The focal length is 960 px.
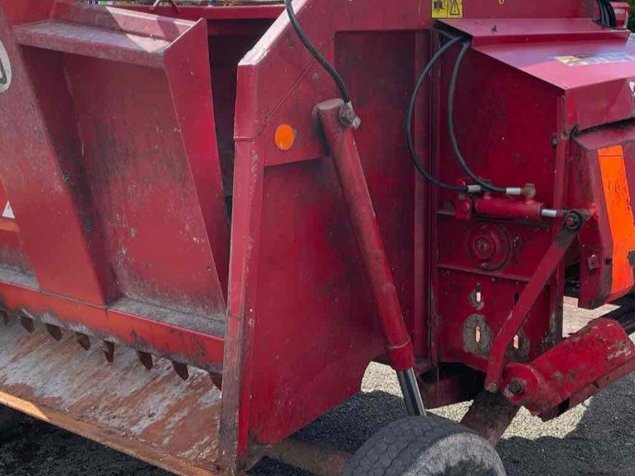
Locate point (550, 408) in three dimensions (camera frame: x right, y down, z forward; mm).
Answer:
(736, 539, 3040)

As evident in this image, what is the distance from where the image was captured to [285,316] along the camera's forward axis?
2.61 meters

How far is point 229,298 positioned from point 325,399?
563mm

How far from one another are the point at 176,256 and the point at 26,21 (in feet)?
2.66

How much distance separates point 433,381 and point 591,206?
2.84 ft

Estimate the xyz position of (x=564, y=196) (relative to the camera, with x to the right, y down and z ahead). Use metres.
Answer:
(0.78, -0.13, 3.04)

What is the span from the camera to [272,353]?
8.49 feet

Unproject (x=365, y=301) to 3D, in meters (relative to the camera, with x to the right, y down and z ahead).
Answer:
(0.15, 0.19, 2.90)

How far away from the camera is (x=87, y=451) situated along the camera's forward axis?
4.01 meters

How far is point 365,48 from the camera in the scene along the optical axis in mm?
2863

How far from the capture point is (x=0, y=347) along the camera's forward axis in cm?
353

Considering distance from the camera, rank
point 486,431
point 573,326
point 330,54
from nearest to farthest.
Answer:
point 330,54, point 486,431, point 573,326

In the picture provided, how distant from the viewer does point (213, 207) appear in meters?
2.73

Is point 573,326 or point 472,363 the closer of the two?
point 472,363

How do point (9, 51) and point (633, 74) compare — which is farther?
point (633, 74)

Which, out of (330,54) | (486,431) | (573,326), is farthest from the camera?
(573,326)

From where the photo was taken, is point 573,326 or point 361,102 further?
point 573,326

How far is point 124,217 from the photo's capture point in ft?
9.78

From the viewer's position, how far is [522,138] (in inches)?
121

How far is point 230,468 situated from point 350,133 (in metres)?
0.95

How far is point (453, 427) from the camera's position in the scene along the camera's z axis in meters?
2.60

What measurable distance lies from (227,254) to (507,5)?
1401mm

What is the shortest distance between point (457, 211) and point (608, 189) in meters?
0.49
